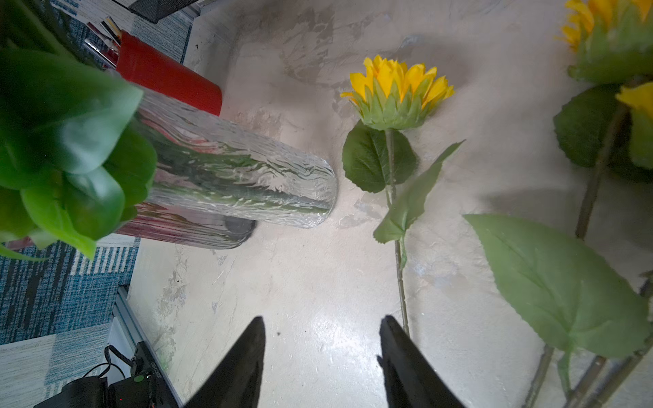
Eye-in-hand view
forward end effector travel left to the big leaf at pixel x=579, y=305: 1 in
the big leaf at pixel x=579, y=305 left-right relation to gripper: right
